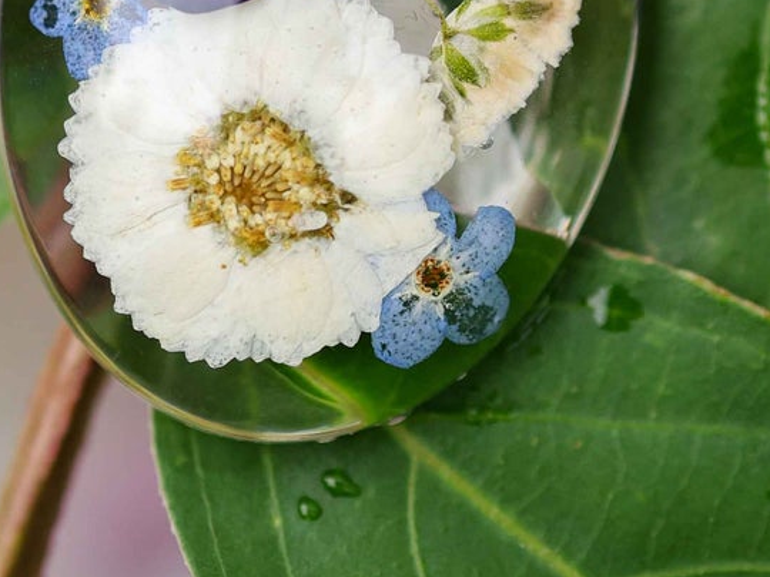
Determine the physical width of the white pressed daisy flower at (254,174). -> 1.7 centimeters
